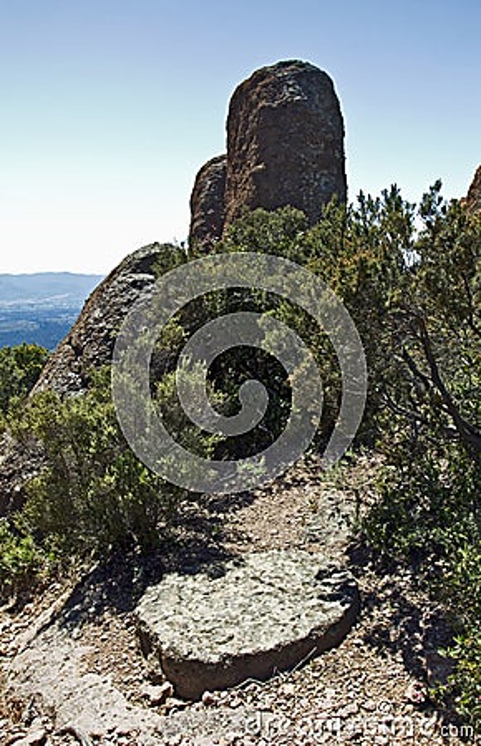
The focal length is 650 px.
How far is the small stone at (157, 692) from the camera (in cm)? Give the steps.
Edges: (141, 694), (173, 694)
Real size ~ 21.6 cm
Size in the image = 173 - 141 = 32 px
Depth = focal length * real size / size in the image = 650 * 21.6 / 32 = 438.8 cm
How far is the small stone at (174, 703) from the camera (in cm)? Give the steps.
Edges: (164, 703), (187, 704)
Real size ~ 15.2 cm
Size in the image = sqrt((187 - 164)**2 + (704 - 703)**2) = 23 px
Depth = focal length * real size / size in the image = 650 * 15.2 / 23 = 429.6 cm
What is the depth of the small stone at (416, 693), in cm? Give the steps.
Edges: (415, 681), (415, 705)
Real size ~ 14.7 cm
Size in the image = 705 - 681 = 24 px
Depth = focal length * real size / size in the image = 650 * 14.7 / 24 = 398.1 cm
